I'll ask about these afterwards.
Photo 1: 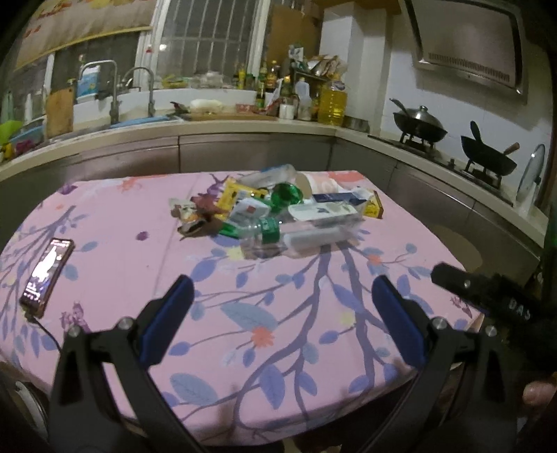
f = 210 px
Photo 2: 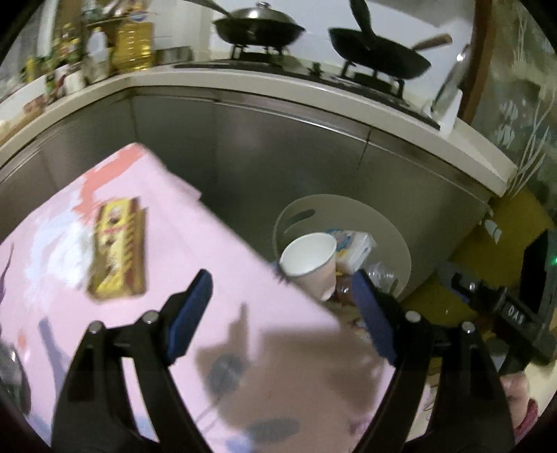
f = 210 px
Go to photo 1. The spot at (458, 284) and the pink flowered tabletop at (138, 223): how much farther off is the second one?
9.1 inches
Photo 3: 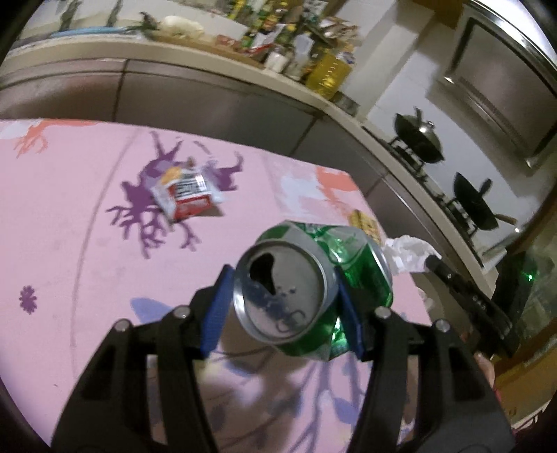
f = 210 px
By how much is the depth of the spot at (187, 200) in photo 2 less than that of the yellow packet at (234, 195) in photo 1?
6.1 inches
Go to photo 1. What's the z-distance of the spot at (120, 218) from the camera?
13.5 inches
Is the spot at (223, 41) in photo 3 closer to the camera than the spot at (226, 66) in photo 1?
yes
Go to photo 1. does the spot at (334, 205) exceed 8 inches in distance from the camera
yes
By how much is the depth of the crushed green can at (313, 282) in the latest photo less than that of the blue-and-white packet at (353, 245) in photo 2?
8.3 inches
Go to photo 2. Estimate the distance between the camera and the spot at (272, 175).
21.1 inches
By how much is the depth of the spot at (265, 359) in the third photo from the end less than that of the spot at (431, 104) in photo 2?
11.2 inches
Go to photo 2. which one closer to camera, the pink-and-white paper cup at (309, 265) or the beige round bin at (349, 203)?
the pink-and-white paper cup
